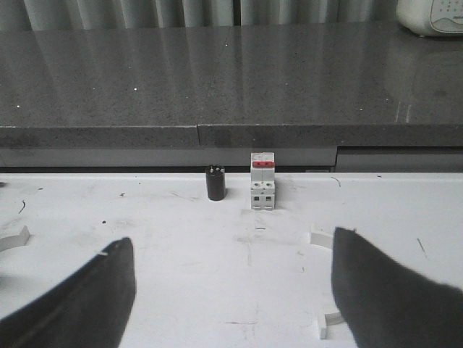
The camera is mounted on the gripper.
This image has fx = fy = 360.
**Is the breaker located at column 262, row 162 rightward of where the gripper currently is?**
Yes.

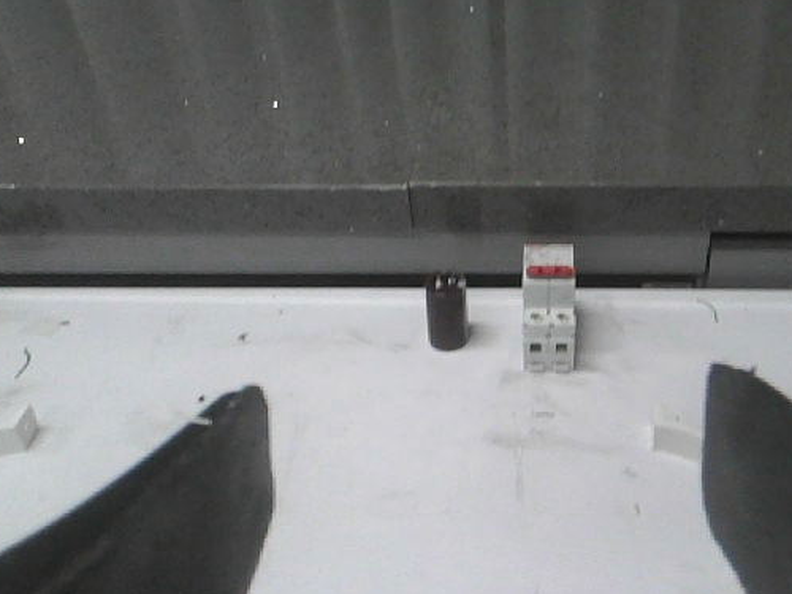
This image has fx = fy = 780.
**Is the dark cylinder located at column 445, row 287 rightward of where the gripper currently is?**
No.

